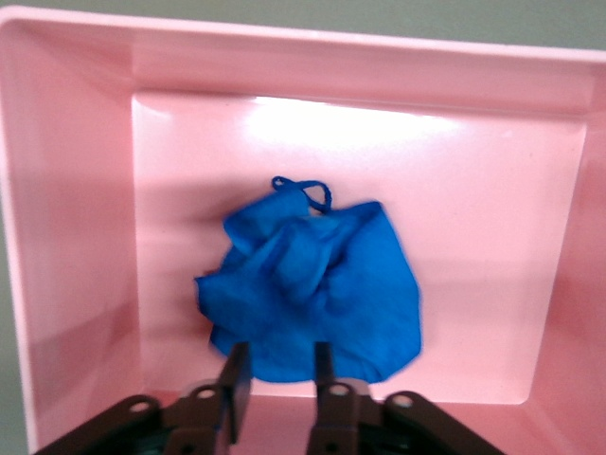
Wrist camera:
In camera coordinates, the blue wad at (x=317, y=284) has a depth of 9.4 inches.
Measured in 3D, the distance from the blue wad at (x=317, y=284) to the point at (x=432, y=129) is 4.9 inches.
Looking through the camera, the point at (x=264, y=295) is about 9.4 inches away.
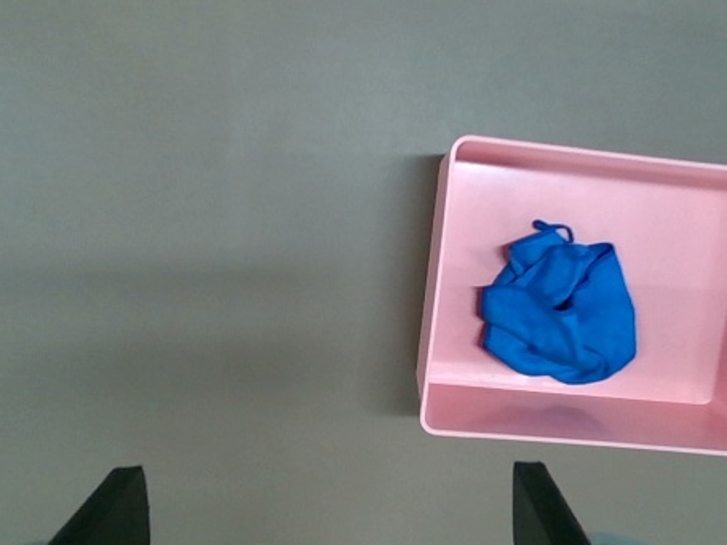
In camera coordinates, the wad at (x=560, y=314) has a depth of 22.6 inches.
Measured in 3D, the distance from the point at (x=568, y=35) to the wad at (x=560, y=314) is 10.1 inches.
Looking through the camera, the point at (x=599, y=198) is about 23.0 inches away.
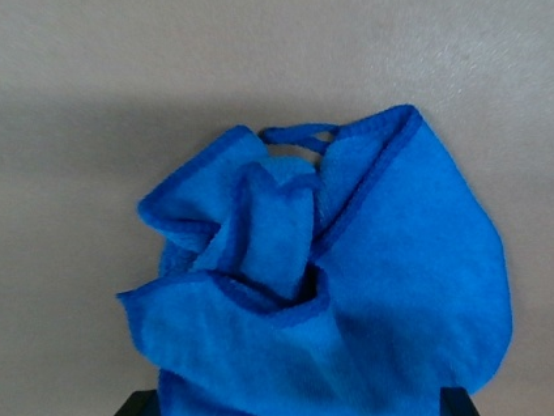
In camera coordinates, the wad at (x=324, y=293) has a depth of 6.7 inches.
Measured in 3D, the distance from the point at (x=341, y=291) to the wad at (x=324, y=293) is 1.3 inches.
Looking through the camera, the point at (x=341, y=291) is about 7.9 inches away.
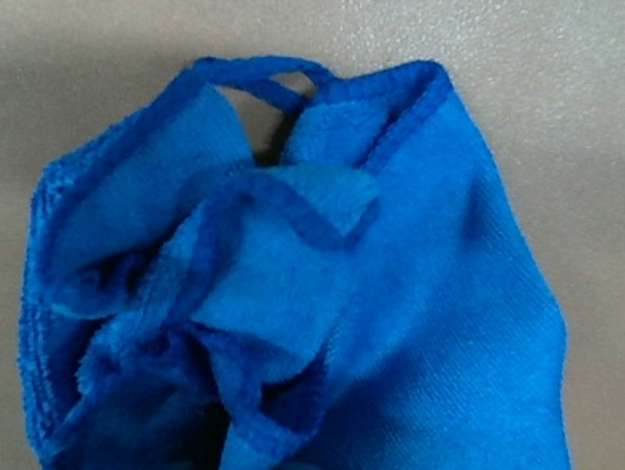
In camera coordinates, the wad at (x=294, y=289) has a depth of 5.2 inches.
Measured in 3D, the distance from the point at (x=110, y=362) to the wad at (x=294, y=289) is 1.6 inches.
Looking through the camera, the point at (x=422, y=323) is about 5.8 inches away.
